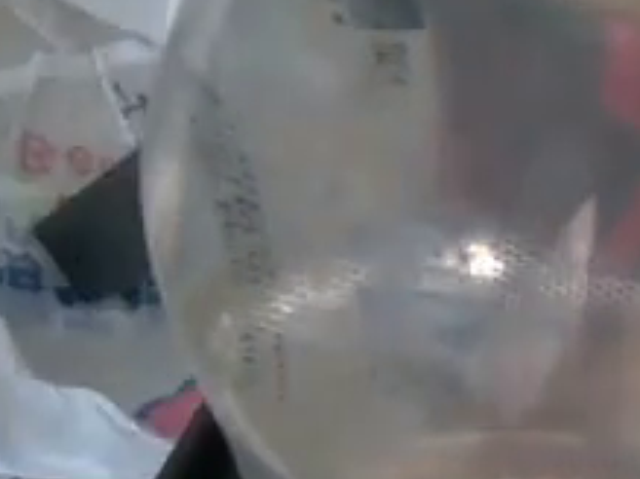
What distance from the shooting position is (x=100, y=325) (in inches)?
14.11

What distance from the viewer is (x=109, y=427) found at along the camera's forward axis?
274 millimetres

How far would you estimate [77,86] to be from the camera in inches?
16.40

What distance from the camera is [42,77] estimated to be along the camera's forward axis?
16.10 inches

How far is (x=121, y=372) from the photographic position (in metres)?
0.35

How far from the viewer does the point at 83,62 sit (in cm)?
42.1

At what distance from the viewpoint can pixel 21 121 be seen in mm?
394
